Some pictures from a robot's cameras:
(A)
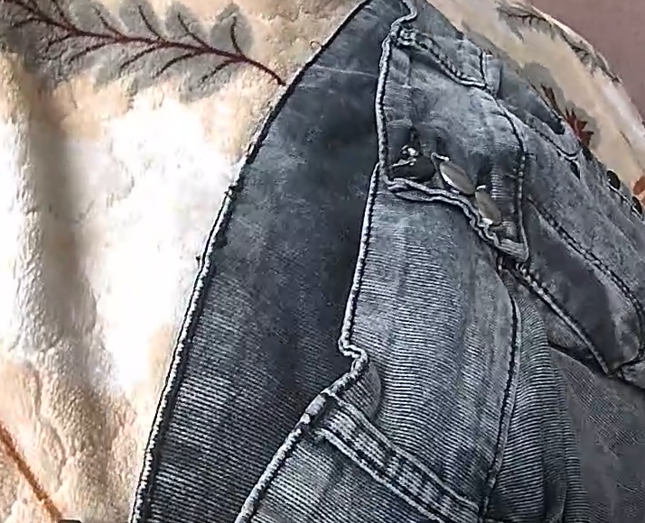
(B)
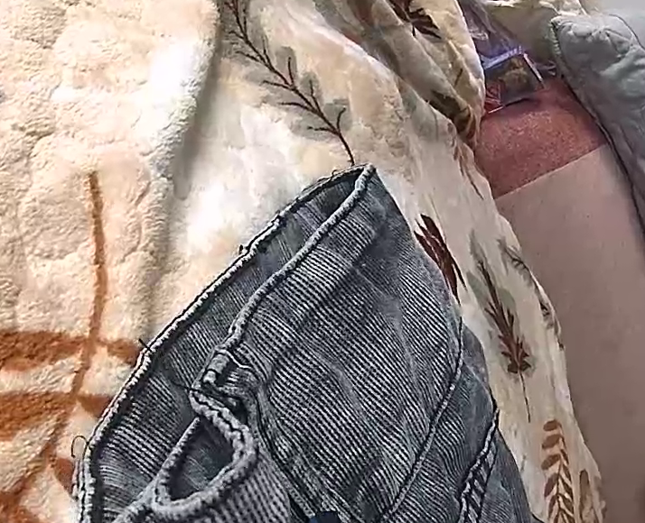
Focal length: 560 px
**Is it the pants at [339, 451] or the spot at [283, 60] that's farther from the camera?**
spot at [283, 60]

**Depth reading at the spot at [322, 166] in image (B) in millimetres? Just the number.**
245

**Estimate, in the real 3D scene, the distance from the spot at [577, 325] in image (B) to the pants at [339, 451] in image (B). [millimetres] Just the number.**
642

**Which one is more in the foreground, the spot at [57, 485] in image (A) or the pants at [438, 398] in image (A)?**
spot at [57, 485] in image (A)

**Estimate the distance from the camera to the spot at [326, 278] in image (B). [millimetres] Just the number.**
152

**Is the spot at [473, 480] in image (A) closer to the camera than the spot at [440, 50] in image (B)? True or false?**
True.

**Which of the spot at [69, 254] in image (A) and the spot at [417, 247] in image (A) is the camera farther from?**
spot at [417, 247] in image (A)

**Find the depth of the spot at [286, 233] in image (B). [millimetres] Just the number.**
165

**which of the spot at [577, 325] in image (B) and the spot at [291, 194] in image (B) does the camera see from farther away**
spot at [577, 325] in image (B)

